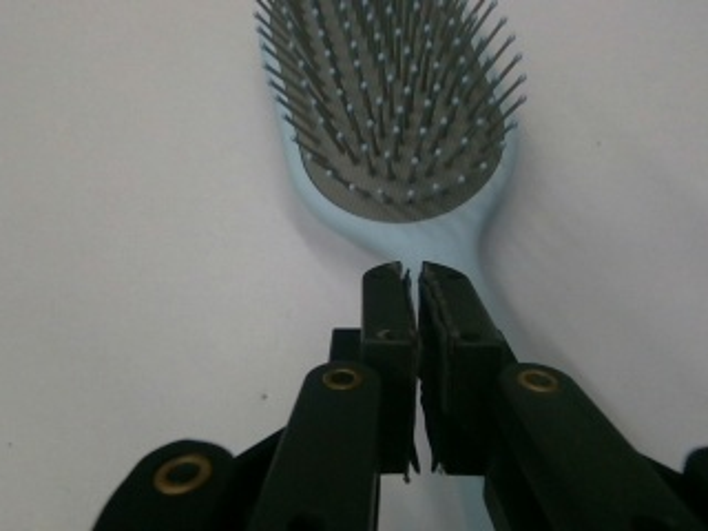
distance camera pixel 142,129
A: 0.179 meters
B: 0.125 meters
C: 0.087 meters
A
Along the viewing direction, how far away is pixel 509,443?
A: 0.096 meters
B: 0.061 meters
C: 0.039 meters
B
Guess how far pixel 279,224 is from the lens.
A: 0.046 meters
B: 0.161 meters
C: 0.086 meters
B
Checking: how far is pixel 282,257 from my camera right now?
A: 0.072 meters
B: 0.158 meters
B
Could you estimate how far pixel 204,346 is from the camera?
A: 0.214 meters
B: 0.107 meters
C: 0.151 meters
D: 0.304 meters
C
Calculate the distance from pixel 142,129 to pixel 279,224.
A: 0.039 meters
B: 0.067 meters
C: 0.023 meters
B
